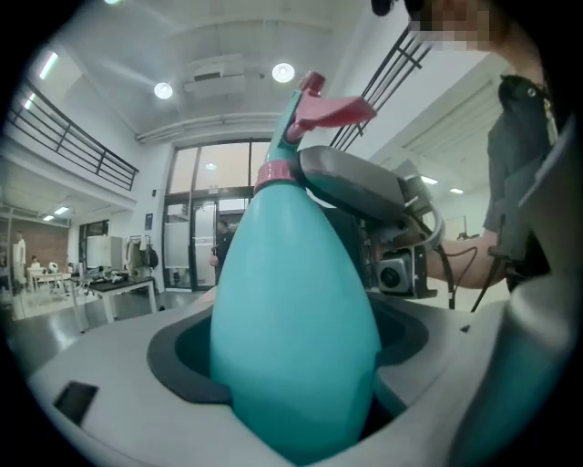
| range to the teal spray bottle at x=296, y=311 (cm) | 4.8 |
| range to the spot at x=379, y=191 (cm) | 8.1 |
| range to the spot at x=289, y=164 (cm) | 9.3 |
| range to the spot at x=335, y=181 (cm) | 8.0 |
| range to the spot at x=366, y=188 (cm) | 7.9 |
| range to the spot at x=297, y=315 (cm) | 4.8 |
